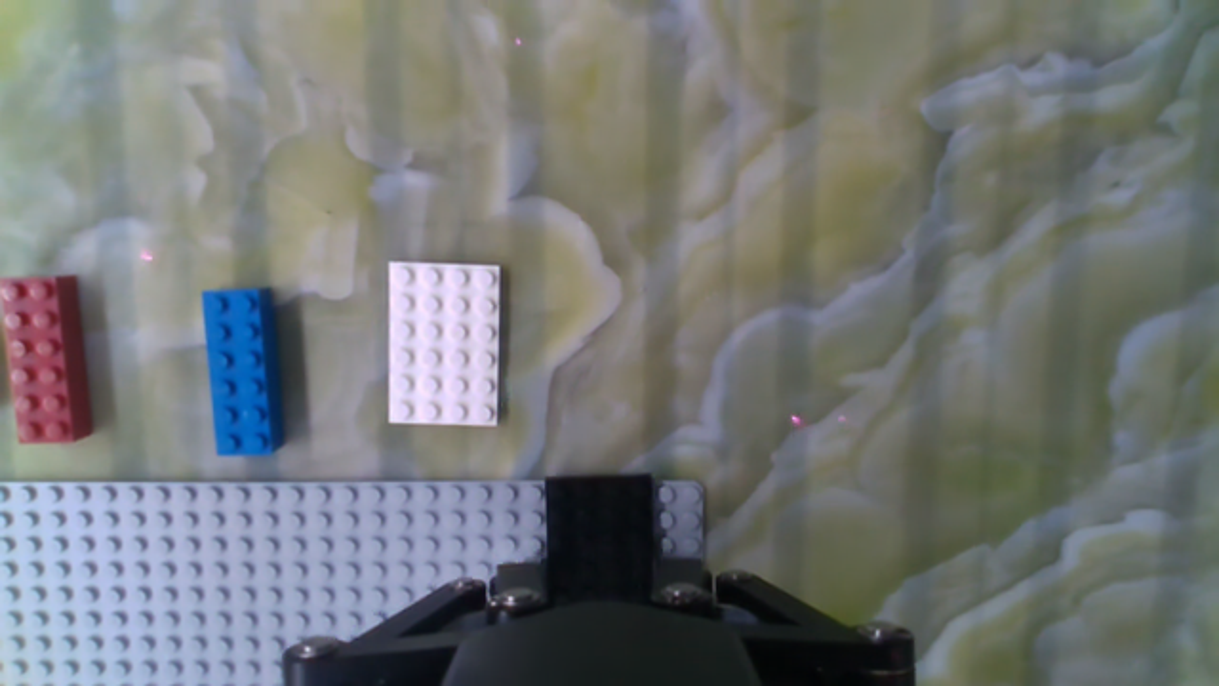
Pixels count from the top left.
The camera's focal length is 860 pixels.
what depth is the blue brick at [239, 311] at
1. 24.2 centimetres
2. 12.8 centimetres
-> 1.
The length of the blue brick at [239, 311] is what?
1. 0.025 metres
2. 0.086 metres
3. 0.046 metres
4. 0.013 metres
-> 3.
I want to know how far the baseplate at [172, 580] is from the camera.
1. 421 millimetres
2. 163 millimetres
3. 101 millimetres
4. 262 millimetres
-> 4.
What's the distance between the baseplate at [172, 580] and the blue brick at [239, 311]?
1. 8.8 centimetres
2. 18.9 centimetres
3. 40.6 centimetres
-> 1.
